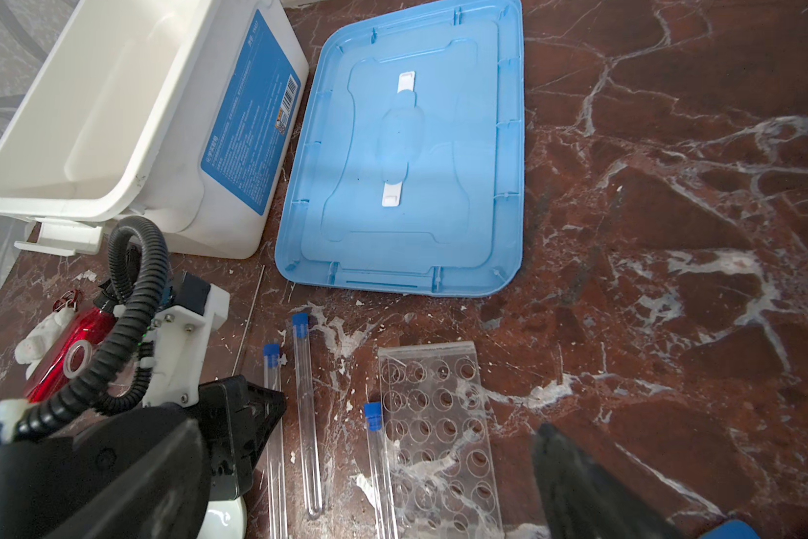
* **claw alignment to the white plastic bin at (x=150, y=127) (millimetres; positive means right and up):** -152, 53
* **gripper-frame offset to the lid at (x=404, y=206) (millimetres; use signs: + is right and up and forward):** 48, -29, 258
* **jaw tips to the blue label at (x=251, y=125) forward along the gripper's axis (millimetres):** 313
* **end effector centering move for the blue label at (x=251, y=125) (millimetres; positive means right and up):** -114, 38
